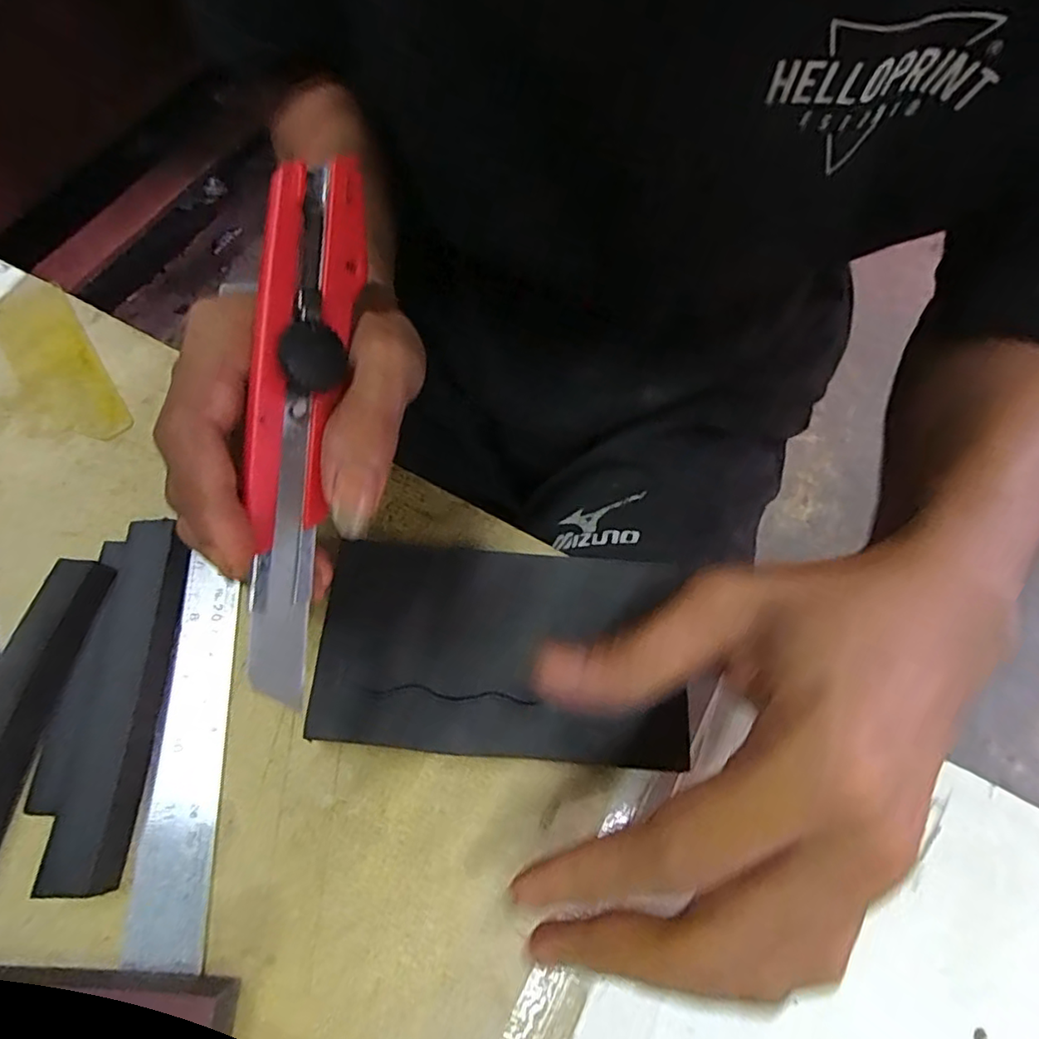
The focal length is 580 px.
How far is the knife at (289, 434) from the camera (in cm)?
18.0
